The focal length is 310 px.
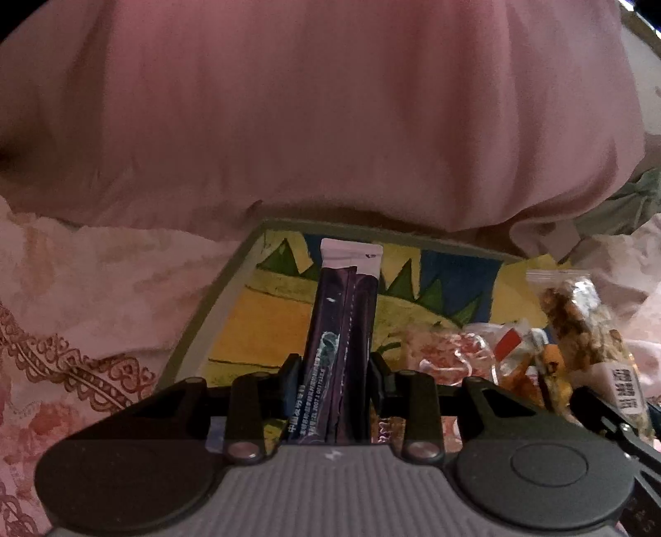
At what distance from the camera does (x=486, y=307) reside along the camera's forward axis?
287 millimetres

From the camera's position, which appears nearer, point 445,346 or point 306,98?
point 445,346

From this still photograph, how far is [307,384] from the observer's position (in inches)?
5.27

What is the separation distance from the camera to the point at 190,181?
0.418 meters

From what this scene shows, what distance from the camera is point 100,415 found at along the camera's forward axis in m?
0.164

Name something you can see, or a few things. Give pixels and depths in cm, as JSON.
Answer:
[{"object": "shallow tray", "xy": [215, 305], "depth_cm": 23.9}, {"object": "dark purple stick sachet", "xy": [345, 314], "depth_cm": 16.2}]

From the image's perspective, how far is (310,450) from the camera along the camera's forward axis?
0.199ft

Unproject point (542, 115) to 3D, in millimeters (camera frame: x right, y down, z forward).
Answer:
(248, -205, 260)

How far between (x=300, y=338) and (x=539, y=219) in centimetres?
35.6

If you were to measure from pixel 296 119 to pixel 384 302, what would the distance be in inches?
10.97

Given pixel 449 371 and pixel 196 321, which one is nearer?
pixel 449 371

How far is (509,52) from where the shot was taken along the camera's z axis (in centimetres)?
22.5

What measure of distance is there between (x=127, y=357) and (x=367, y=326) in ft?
0.625

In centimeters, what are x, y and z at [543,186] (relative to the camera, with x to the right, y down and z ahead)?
(26.9, -13.0, 31.4)

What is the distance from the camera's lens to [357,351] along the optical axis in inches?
5.81

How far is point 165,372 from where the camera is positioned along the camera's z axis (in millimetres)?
175

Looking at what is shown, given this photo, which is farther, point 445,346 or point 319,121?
point 319,121

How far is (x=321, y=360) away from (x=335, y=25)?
413 millimetres
